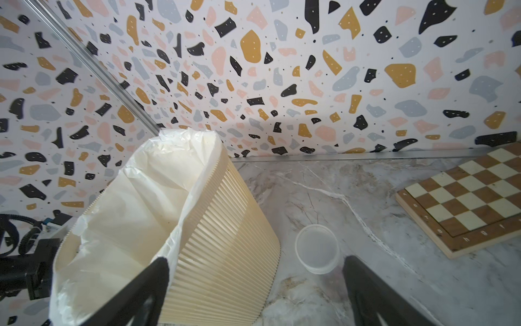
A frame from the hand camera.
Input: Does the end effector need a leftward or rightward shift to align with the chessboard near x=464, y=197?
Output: Right
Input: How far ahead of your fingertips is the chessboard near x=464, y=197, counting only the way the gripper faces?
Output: 201 mm
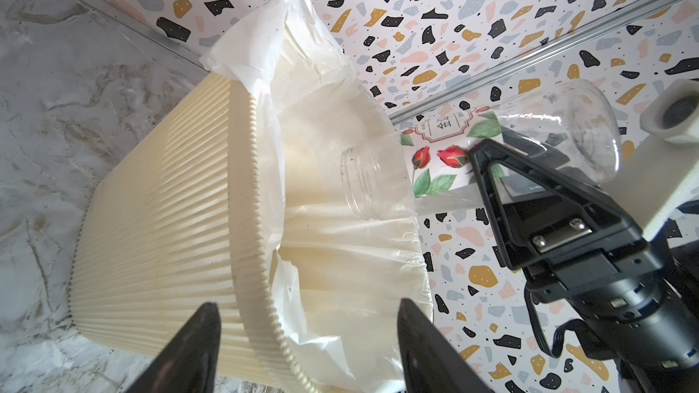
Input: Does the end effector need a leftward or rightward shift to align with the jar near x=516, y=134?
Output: Right
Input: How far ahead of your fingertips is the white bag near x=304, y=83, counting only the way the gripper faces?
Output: 183 mm
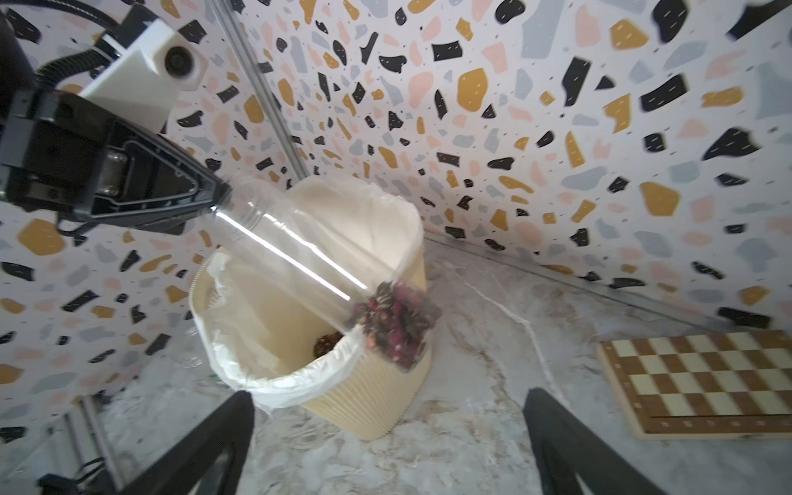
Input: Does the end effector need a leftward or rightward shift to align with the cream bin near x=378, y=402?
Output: Left
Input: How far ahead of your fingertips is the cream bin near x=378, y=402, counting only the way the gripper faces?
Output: 177 mm
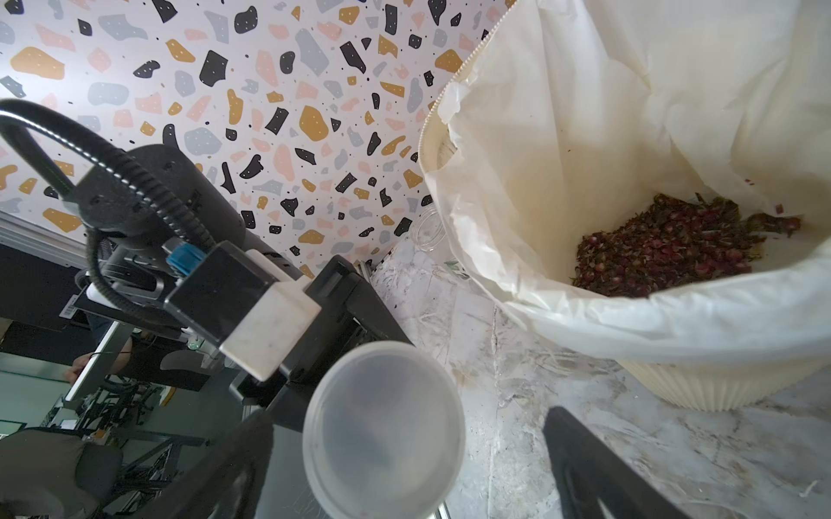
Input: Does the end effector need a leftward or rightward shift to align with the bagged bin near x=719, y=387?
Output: Right
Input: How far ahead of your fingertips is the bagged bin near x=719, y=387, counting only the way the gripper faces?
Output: 81 mm
